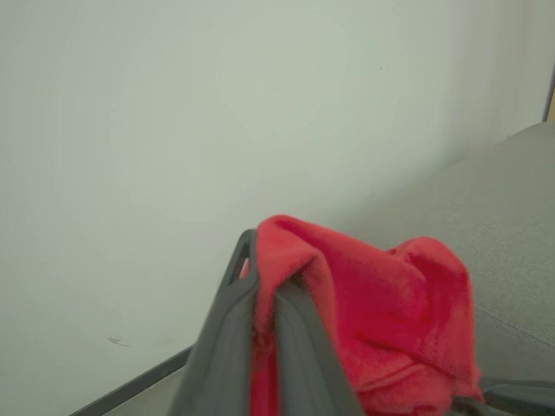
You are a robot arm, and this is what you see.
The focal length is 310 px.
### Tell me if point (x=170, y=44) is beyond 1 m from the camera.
No.

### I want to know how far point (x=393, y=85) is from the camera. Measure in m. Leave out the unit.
0.932

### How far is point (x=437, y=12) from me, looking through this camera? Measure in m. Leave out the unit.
0.943

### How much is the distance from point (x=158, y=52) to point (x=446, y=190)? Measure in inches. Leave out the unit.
26.3

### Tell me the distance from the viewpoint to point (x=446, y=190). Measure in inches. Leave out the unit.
27.5

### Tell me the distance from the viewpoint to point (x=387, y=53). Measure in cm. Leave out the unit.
87.6

